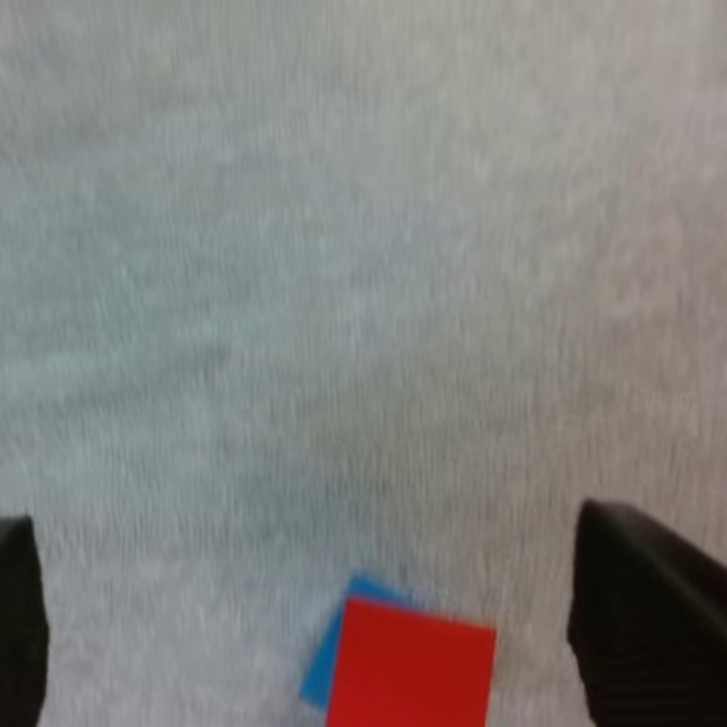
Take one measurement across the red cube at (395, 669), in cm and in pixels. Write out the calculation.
True size ≈ 3.8 cm
Endpoints: (338, 662), (490, 682)
Size in the image = √((490 - 338)² + (682 - 662)²) = 153 px
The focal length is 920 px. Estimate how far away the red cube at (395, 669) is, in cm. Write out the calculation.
Depth = focal length × true size / size in the image = 920 × 3.8 / 153 = 22.8 cm
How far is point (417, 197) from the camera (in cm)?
35.0
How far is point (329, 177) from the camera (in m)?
0.35
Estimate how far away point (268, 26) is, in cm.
37.2
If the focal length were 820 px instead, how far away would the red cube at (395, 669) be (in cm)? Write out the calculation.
Depth = focal length × true size / size in the image = 820 × 3.8 / 153 = 20.4 cm
